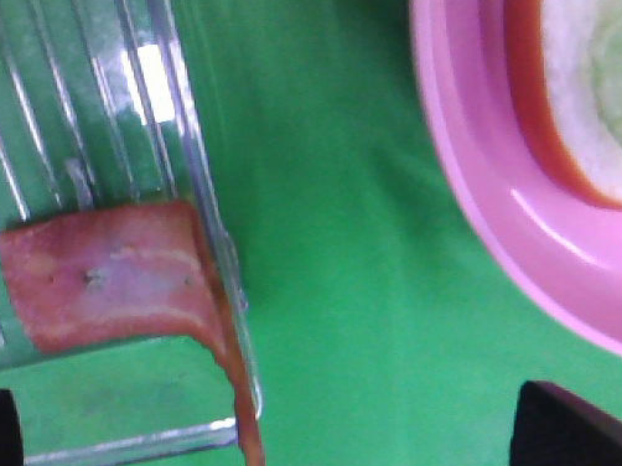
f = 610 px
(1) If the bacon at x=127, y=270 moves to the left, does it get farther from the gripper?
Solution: yep
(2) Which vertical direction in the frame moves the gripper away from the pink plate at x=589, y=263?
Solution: down
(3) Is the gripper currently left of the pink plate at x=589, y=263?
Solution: yep
